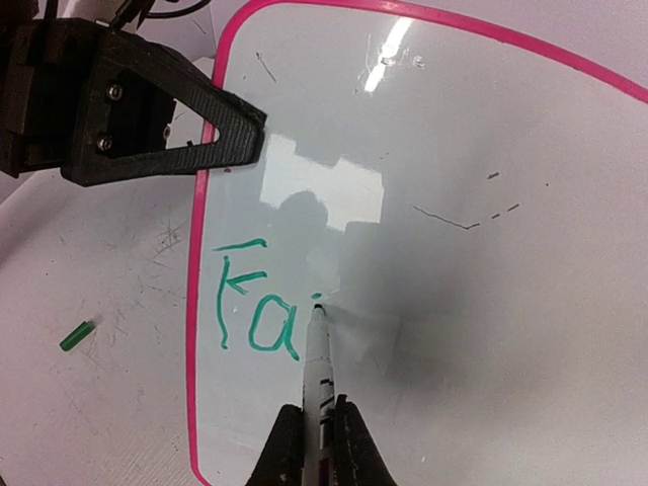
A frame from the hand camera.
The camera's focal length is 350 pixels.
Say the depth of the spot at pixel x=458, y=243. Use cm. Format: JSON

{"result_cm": 11.9}

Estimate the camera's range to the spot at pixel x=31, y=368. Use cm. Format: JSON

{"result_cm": 27.2}

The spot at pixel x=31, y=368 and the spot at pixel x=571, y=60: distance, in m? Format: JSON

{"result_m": 0.479}

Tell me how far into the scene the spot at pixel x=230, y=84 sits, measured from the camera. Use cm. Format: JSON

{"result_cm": 12.3}

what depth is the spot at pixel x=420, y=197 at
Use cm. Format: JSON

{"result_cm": 11.8}

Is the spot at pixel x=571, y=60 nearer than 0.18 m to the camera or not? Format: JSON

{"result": true}

